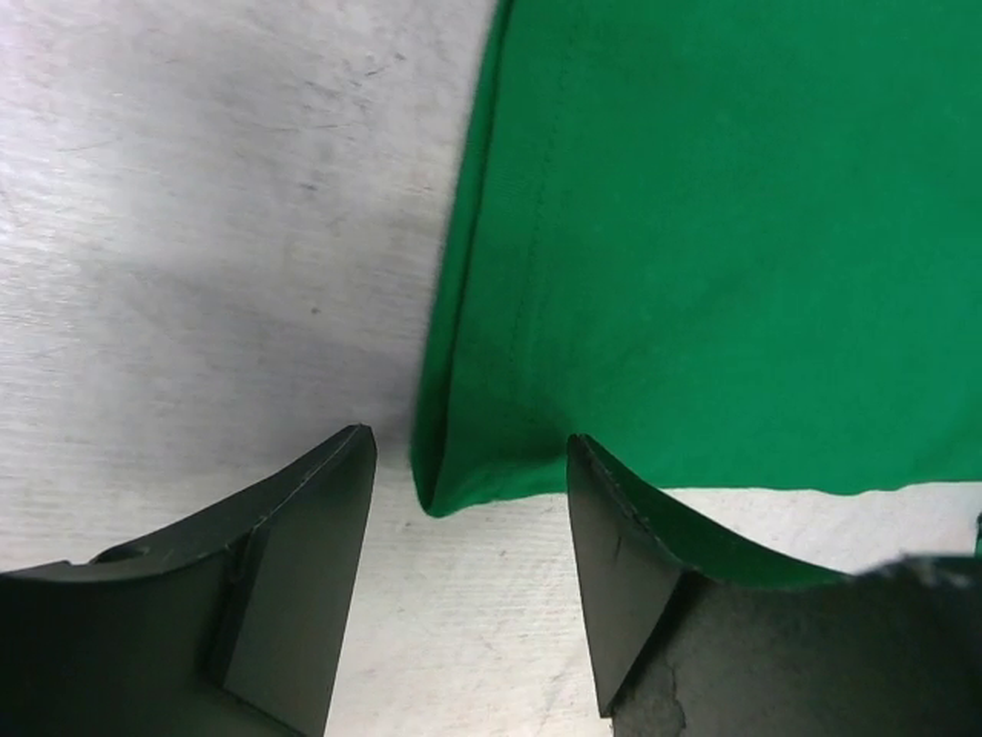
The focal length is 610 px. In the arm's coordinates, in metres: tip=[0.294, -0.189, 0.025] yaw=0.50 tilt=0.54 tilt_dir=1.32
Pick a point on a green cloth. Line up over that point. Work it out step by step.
Green cloth: at (714, 260)
Going straight down, the gripper lands at: (457, 428)
Gap right in the image ≈ 0.076 m
Gap up in the image ≈ 0.036 m
Image right, in the arm's axes = (cos(yaw), sin(yaw)) = (cos(0.50), sin(0.50)) = (0.878, 0.479)
Image up, in the arm's axes = (-sin(yaw), cos(yaw)) = (-0.479, 0.878)
Move = gap right × image right + gap up × image up = 0.076 × (0.878, 0.479) + 0.036 × (-0.479, 0.878) = (0.049, 0.068) m
Target = tip + move = (0.294, -0.189) + (0.049, 0.068) = (0.343, -0.121) m
Length of the move = √(0.049² + 0.068²) = 0.084 m
Lined up to begin with (within 0.02 m)? 0.084 ≥ 0.02, so no
